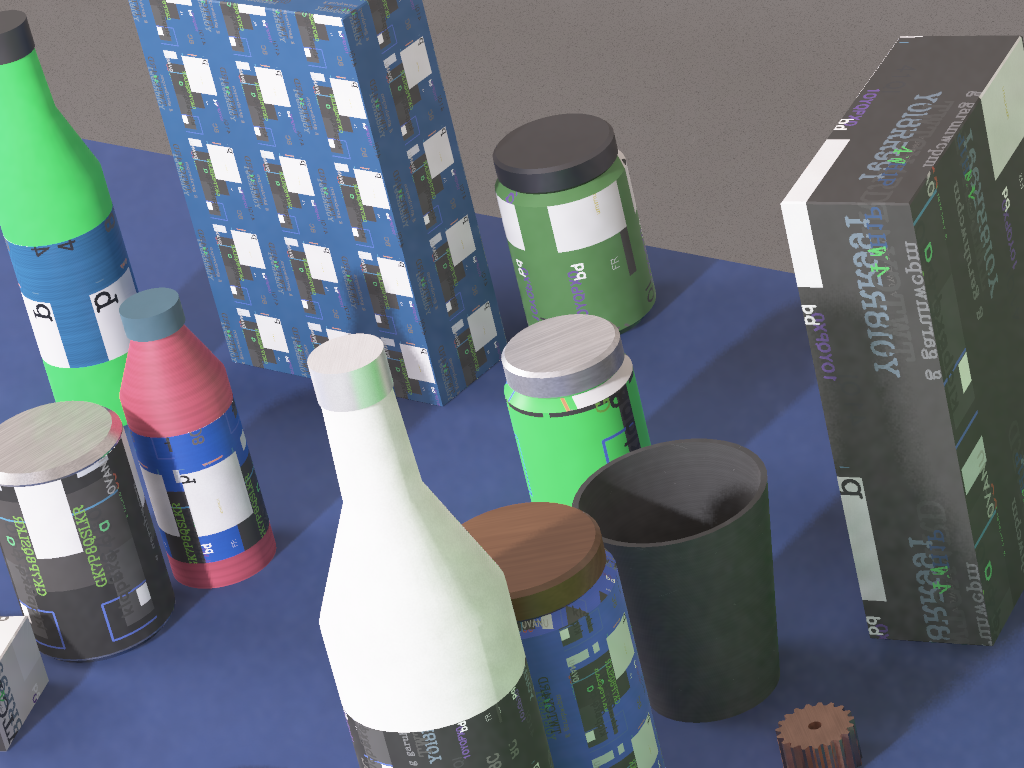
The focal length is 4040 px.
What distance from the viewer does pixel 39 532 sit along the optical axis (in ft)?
6.34

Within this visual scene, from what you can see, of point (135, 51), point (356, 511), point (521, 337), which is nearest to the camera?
point (356, 511)

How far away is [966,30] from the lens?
4.22 metres

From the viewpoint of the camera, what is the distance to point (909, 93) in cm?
179.8

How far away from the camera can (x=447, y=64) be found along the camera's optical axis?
4.43 meters

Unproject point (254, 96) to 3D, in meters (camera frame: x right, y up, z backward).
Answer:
(-0.133, 0.148, -2.082)

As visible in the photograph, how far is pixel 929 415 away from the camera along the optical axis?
176.2 centimetres

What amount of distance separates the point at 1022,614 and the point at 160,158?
0.81 meters

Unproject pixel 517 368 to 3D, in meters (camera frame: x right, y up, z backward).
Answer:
(0.003, 0.007, -1.928)

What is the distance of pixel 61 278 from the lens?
213.1 cm

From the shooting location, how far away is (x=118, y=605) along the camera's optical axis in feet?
6.42

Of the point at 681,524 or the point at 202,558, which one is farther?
the point at 202,558

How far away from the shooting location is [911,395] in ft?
5.78

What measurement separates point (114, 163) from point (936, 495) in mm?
831

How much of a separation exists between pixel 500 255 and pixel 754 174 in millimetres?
1806

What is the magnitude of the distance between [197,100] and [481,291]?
0.588 feet

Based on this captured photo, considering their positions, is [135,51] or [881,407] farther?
[135,51]
